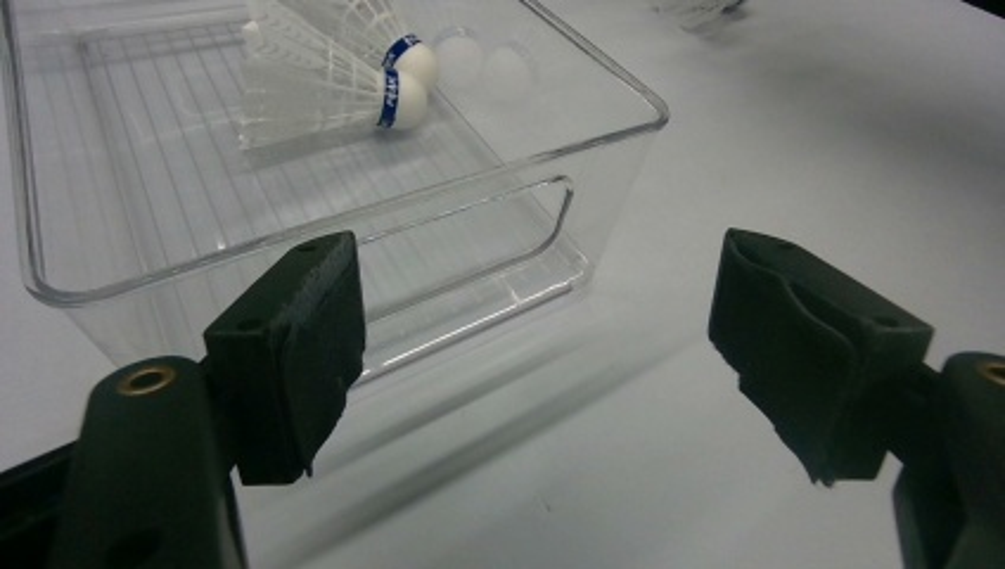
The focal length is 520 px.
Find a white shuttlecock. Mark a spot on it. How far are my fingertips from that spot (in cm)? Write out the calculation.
Where the fingertips would meet: at (525, 262), depth ≈ 10.8 cm
White shuttlecock: at (316, 91), depth ≈ 20.7 cm
Forward = object depth - fingertip depth = 20.7 - 10.8 = 9.9 cm
Right of the fingertips ≈ -8.0 cm
Down from the fingertips ≈ -7.4 cm
Total distance = √(forward² + right² + down²) = √(9.9² + (-8.0)² + (-7.4)²) = 14.7 cm
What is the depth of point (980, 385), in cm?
6.5
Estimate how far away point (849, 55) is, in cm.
38.2
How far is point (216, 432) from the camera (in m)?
0.063
